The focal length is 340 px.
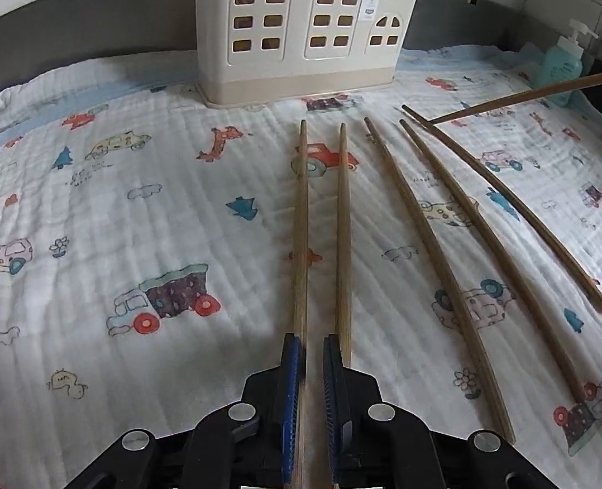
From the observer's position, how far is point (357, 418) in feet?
0.243

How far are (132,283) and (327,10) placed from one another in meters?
0.234

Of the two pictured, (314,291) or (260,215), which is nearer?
(314,291)

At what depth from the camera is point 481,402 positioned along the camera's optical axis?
0.419ft

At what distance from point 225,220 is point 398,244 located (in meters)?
0.094

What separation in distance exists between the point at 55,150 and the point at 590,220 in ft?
1.478

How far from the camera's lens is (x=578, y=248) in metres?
0.201

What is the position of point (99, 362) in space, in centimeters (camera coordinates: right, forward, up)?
(-8.7, 12.3, -5.0)

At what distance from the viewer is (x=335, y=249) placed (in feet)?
0.575

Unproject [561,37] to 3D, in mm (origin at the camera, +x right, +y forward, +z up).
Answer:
(420, 363, 346)

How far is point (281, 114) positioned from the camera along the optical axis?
0.839 feet

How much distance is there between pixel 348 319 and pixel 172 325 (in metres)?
0.077

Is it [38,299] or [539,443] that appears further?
[38,299]

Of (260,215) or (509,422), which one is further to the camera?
(260,215)

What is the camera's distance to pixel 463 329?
0.495 feet

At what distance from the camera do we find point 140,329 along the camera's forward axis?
13.6 cm

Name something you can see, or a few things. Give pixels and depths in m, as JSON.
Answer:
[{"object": "printed cloth", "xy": [84, 210], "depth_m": 0.175}]

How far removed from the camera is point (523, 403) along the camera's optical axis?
0.416 ft
